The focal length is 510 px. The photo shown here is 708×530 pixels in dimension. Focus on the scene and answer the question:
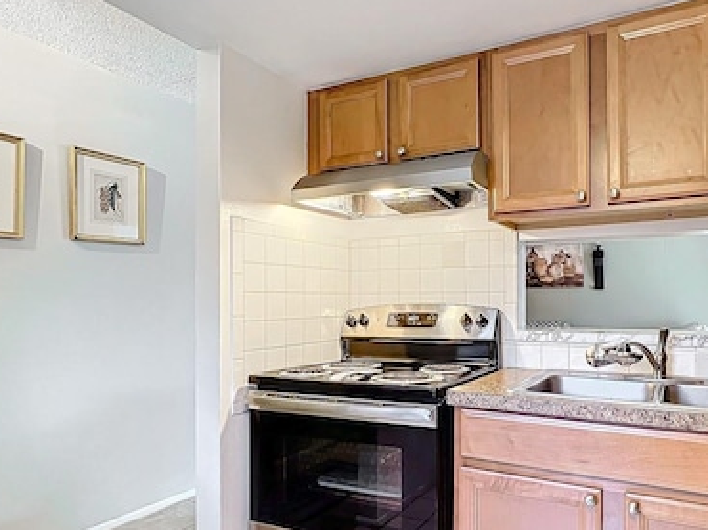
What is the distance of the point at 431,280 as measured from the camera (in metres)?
2.23

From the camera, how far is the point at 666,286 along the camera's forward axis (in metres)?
1.75

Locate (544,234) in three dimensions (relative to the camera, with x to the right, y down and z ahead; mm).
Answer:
(779, -121, 1995)

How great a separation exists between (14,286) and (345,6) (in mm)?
1932

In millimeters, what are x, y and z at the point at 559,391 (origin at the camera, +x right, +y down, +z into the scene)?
(774, 473, 1795)

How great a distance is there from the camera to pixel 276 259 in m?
2.11

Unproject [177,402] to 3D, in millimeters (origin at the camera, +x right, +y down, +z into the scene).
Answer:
(-1019, 834, 3207)

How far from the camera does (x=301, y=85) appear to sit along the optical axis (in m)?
2.29

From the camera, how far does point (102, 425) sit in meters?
2.82

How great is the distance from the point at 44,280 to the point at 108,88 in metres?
1.04

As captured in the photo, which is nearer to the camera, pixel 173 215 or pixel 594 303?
pixel 594 303

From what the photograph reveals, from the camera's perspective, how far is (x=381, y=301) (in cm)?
237

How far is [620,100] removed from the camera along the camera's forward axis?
1.58 metres

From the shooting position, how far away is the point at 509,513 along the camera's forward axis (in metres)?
1.40

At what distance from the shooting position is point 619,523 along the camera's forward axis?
123 centimetres

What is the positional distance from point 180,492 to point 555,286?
2.57 meters

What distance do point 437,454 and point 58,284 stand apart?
2.09 metres

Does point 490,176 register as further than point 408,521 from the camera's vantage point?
Yes

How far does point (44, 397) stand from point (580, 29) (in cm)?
276

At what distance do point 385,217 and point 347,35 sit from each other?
0.79 m

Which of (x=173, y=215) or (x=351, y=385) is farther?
(x=173, y=215)

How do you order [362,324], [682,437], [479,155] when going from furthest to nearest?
[362,324] → [479,155] → [682,437]

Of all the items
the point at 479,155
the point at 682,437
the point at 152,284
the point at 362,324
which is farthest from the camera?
the point at 152,284
